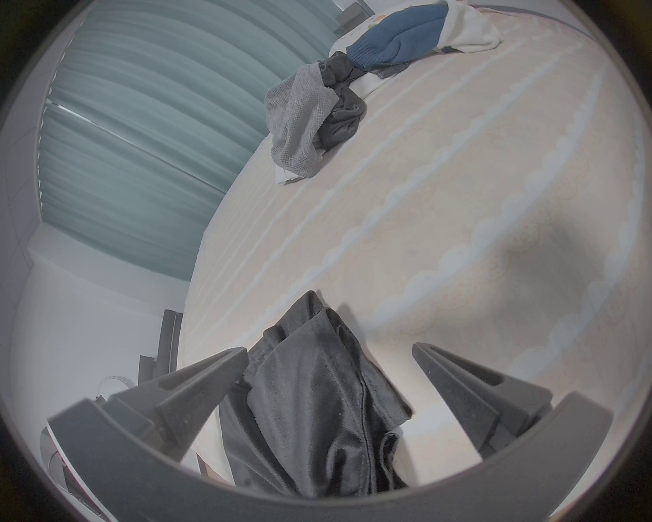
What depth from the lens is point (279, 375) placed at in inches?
5.28

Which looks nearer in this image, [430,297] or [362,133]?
[430,297]

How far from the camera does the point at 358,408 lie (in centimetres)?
9.7

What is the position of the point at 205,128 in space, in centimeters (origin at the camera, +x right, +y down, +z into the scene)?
(-88.8, -98.5, 94.9)

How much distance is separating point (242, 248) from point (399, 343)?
365 millimetres

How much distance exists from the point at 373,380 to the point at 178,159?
176.9cm

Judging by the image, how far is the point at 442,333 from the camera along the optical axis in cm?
9.0

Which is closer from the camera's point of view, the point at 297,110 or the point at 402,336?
the point at 402,336

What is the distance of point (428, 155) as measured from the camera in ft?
0.434

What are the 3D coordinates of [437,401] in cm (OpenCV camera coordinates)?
(6.6, 8.2, 7.5)

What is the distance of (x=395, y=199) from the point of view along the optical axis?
144 mm

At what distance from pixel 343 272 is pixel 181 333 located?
108.6 centimetres

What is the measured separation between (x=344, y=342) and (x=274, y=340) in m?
0.080

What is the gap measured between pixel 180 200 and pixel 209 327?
5.064 feet

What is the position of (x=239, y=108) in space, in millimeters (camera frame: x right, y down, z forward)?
(-614, -1091, 925)

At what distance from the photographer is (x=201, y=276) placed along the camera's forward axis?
0.698 m

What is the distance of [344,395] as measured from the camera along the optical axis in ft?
0.341

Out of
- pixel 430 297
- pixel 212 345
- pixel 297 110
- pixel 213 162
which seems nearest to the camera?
pixel 430 297

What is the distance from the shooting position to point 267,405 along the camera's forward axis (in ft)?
0.417

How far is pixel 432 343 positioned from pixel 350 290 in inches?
2.93

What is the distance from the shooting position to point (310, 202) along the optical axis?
238 mm

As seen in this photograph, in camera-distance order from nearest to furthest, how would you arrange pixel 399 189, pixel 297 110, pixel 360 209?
pixel 399 189
pixel 360 209
pixel 297 110

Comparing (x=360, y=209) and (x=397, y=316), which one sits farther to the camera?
(x=360, y=209)
